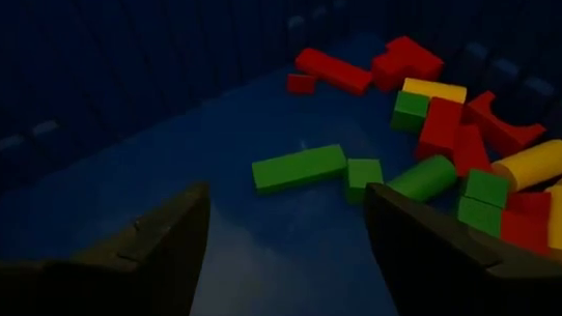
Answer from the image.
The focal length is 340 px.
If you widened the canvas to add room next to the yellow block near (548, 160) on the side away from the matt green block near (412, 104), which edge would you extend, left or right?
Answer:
right
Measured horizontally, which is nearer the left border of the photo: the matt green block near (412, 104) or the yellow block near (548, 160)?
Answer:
the matt green block
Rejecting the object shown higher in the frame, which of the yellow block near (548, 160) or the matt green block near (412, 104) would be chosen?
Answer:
the yellow block
